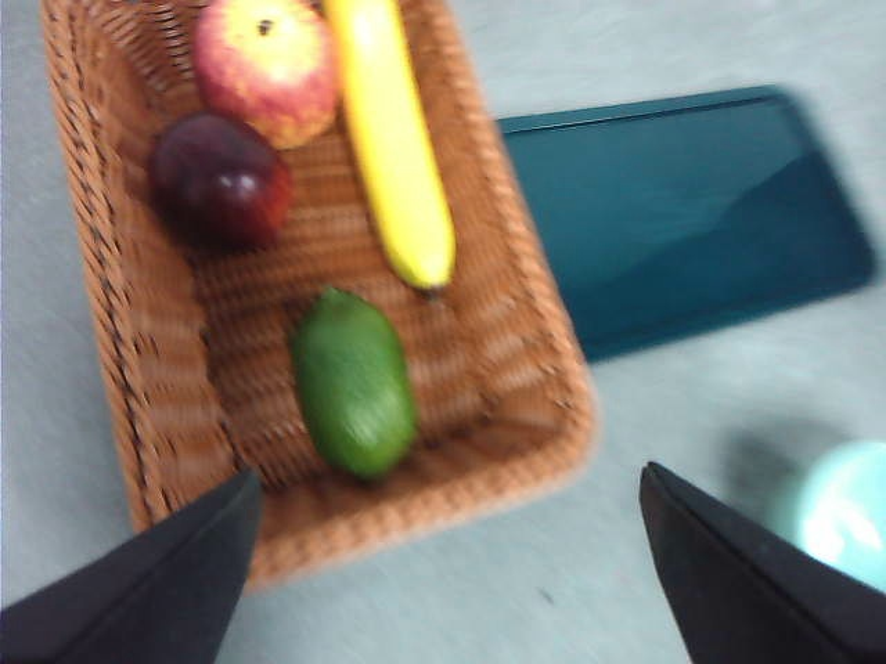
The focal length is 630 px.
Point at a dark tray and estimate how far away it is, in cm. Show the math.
Pixel: (680, 208)
Opposite edges: (662, 100), (726, 325)
Size in the image = √((726 − 662)² + (325 − 100)²) = 234 px
Real size ≈ 16.1 cm
Distance = focal length × real size / size in the image = 630 × 16.1 / 234 = 43.3 cm
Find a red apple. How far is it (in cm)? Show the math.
Pixel: (266, 61)
Opposite edges: (198, 74), (337, 74)
Size in the image = 337 − 198 = 139 px
Real size ≈ 6.3 cm
Distance = focal length × real size / size in the image = 630 × 6.3 / 139 = 28.6 cm
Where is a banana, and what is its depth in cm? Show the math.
Pixel: (386, 139)
Opposite edges: (353, 151), (428, 132)
Size in the image = √((428 − 353)² + (151 − 132)²) = 77 px
Real size ≈ 4.0 cm
Distance = focal length × real size / size in the image = 630 × 4.0 / 77 = 32.7 cm
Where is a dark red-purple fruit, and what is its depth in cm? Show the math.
Pixel: (219, 179)
Opposite edges: (194, 245), (241, 125)
Size in the image = √((241 − 194)² + (245 − 125)²) = 129 px
Real size ≈ 6.0 cm
Distance = focal length × real size / size in the image = 630 × 6.0 / 129 = 29.3 cm
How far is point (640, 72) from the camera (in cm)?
43.7
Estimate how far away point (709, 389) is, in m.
0.376
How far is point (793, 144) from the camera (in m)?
0.448
